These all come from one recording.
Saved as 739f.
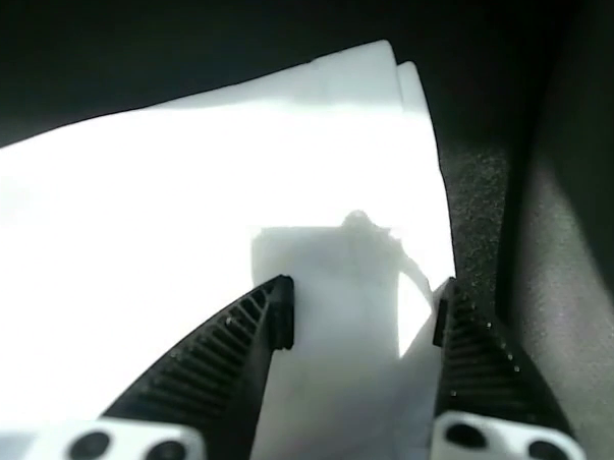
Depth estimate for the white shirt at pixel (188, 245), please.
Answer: 135 mm.
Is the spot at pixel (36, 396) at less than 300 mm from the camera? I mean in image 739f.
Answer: Yes.
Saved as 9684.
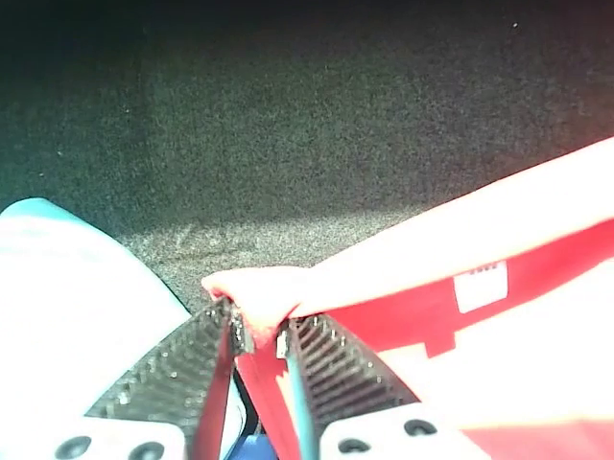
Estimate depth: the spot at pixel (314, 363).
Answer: 96 mm.
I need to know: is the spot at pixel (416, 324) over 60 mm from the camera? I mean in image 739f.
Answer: Yes.
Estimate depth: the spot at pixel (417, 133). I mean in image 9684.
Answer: 194 mm.
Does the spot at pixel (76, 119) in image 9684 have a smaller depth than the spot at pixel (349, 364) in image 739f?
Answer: No.
